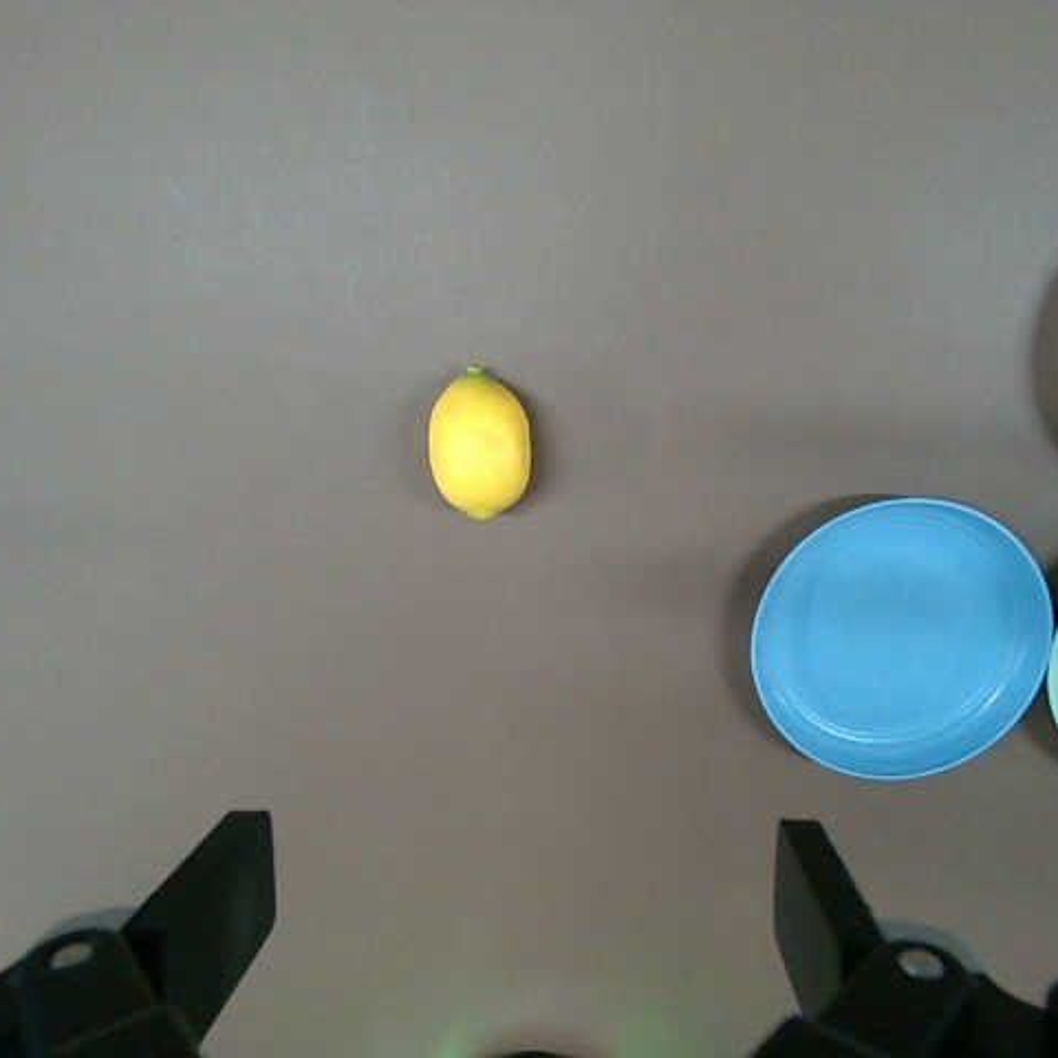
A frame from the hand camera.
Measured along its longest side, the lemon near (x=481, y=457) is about 92 mm.
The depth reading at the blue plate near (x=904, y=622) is 579 mm.
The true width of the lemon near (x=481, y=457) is 59 mm.
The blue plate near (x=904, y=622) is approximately 194 mm in width.
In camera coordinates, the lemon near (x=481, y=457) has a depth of 506 mm.
